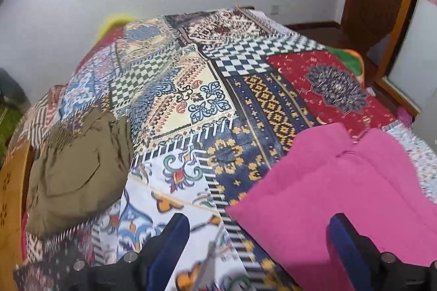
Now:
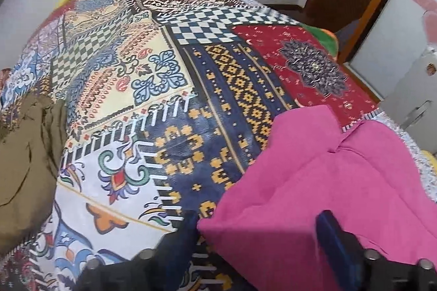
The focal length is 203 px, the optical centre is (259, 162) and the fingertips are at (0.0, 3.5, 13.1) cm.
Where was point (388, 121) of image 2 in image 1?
[405, 132]
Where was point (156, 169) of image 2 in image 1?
[207, 169]
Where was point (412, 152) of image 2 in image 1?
[427, 158]
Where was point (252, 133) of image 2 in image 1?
[280, 144]
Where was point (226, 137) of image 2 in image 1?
[260, 147]
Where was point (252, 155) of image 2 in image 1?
[279, 160]
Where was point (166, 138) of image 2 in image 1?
[215, 147]
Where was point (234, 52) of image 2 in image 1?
[267, 81]
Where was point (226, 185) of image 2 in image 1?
[259, 182]
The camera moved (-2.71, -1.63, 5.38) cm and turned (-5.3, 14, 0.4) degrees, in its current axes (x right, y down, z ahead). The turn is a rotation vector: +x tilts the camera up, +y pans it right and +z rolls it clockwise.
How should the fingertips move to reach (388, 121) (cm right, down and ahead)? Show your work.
Same point in image 1: (405, 132)
Lens distortion: too large to triangulate
Depth by eye ≈ 25.9 cm
Right of the camera ≈ 19.6 cm
Down from the camera ≈ -6.2 cm
Offset = (right, down, depth) − fingertips = (19.6, -6.2, 25.9) − (0.0, 3.5, 13.1) = (19.6, -9.7, 12.8) cm
Between the fingers? no
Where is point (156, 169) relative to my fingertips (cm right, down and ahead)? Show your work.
Same point in image 1: (207, 169)
Lens distortion: large, but it has little effect on this depth
Without the rotation = (207, 169) rotated by (5.3, -14, -0.4) degrees = (149, 150)
Shift in y = 150 − 169 = -19 px
Pixels from centre = 150 − 162 = -12 px
Depth = (focal length × move down − pixels from centre × move ahead) ÷ shift = (203 × (-1.63) − (-12) × 5.38) ÷ (-19) = (-330.89 − (-64.56)) ÷ (-19) = -266.33 ÷ (-19) = 14.0 cm
Right of the camera ≈ -7.9 cm
Down from the camera ≈ 0.5 cm
Offset = (right, down, depth) − fingertips = (-7.9, 0.5, 14.0) − (0.0, 3.5, 13.1) = (-7.9, -3.0, 0.9) cm
Between the fingers? no
